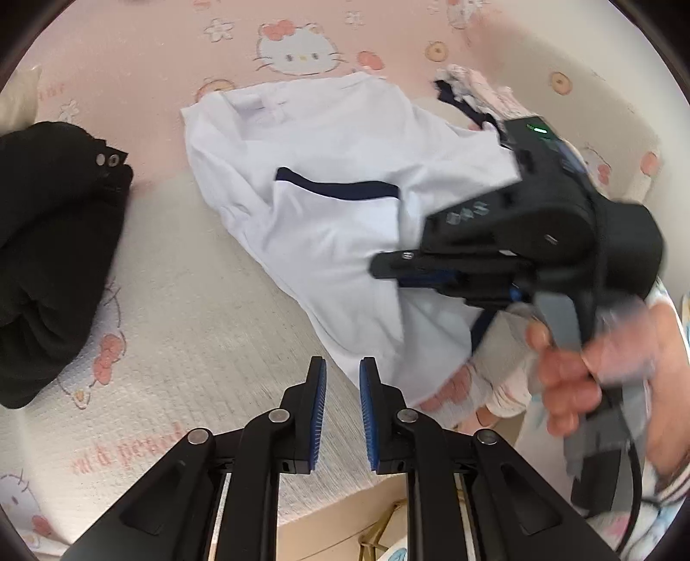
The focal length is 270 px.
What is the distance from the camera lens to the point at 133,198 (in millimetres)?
246

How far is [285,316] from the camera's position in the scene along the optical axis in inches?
8.02

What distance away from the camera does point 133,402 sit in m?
0.164

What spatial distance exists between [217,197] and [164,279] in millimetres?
92

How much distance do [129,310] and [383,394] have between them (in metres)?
0.246

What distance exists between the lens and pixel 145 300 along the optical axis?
0.663 ft

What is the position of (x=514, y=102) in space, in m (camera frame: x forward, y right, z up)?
(0.310, 0.313, 0.339)

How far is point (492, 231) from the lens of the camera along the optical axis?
0.091 m

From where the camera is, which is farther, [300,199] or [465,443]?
[300,199]

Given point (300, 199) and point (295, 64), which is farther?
point (295, 64)

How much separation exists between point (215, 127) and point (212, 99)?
6.9 centimetres

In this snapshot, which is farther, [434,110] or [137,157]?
[434,110]

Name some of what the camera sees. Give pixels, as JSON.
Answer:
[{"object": "navy band", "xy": [341, 189]}, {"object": "dark garment", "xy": [52, 250]}, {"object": "bed cover", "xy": [181, 302]}, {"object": "white garment", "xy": [337, 242]}]

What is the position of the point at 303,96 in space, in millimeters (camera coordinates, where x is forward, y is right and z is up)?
(315, -56, 290)

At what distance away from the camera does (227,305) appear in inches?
7.90

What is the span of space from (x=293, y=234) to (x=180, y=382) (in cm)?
14.7

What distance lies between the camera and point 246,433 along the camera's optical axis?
70mm

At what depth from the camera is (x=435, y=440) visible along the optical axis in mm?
67
